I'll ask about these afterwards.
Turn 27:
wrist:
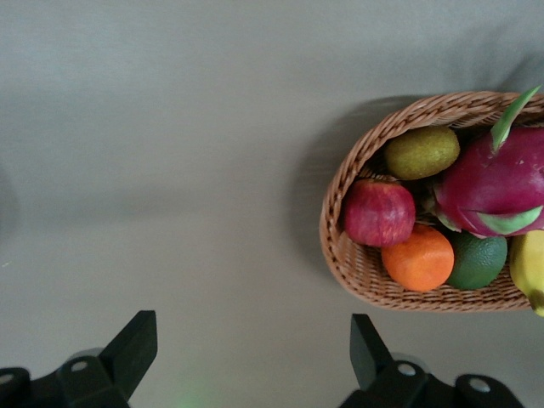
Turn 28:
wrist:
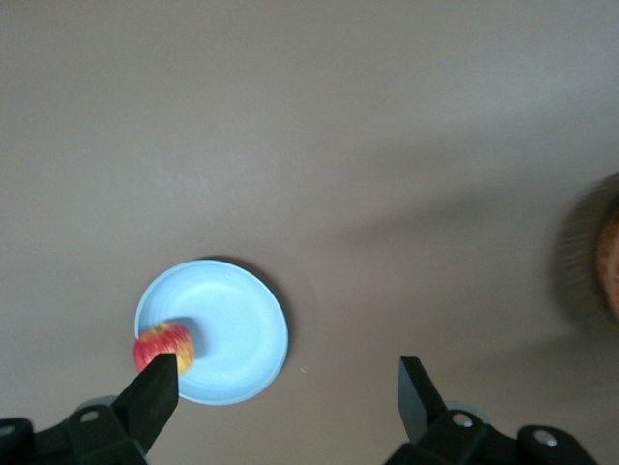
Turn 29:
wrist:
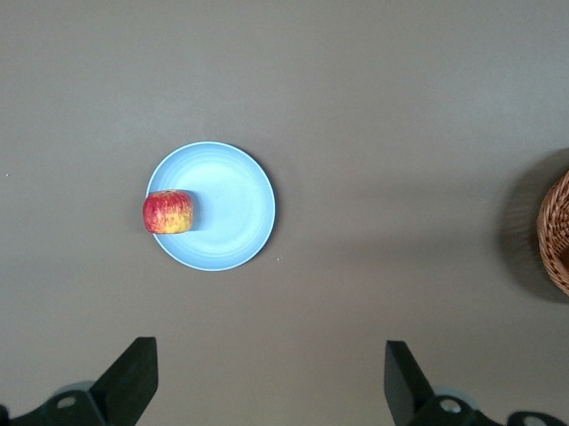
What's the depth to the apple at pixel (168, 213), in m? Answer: 0.552 m
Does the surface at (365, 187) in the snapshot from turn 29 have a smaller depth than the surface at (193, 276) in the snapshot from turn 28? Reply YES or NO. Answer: NO
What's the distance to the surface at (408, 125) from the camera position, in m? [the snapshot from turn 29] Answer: 0.578 m
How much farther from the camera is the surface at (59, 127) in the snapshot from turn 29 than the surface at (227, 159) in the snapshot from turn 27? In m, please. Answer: 0.255 m
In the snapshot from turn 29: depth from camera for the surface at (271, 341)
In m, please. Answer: 0.649 m
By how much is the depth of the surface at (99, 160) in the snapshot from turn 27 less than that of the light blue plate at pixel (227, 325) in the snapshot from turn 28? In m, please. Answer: 0.155 m
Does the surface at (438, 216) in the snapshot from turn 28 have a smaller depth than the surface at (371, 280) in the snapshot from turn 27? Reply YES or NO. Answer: NO
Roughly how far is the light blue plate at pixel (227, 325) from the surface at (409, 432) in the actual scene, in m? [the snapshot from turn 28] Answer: 0.405 m
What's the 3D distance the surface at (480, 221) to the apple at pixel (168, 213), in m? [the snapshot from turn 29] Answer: 0.473 m
